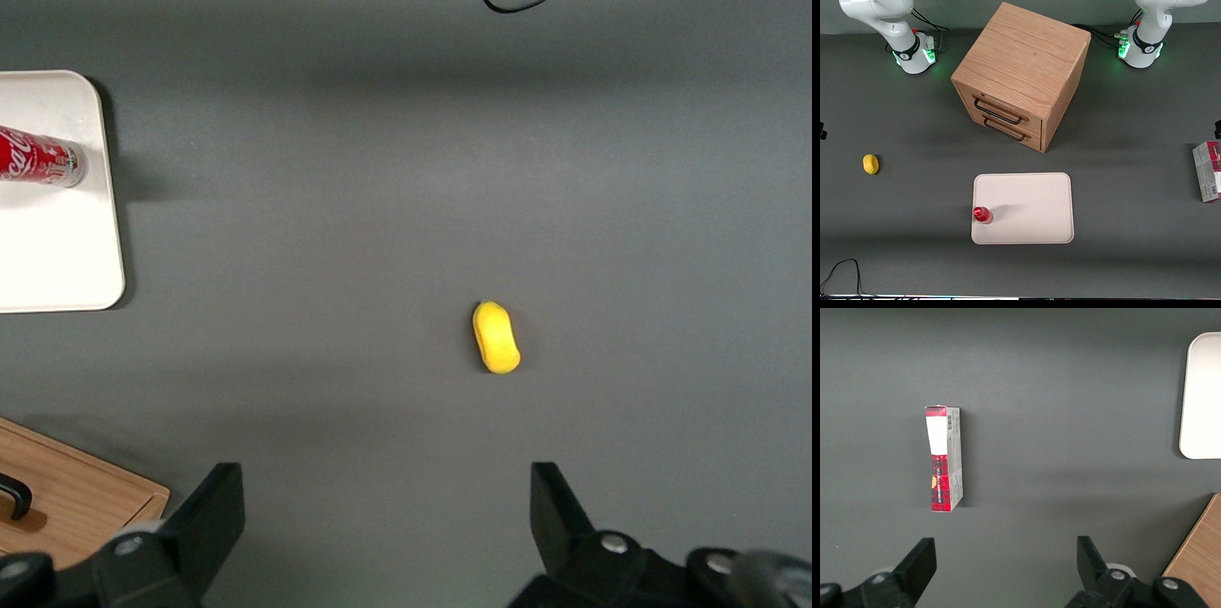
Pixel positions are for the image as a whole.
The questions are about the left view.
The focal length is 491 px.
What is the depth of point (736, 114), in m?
0.559
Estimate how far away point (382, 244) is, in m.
0.576
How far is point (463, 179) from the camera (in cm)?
56.6
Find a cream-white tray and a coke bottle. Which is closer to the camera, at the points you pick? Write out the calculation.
Cream-white tray: pixel (51, 253), depth ≈ 57.2 cm
Coke bottle: pixel (38, 159), depth ≈ 48.4 cm
Compare the depths: 48.4 < 57.2
Closer: coke bottle
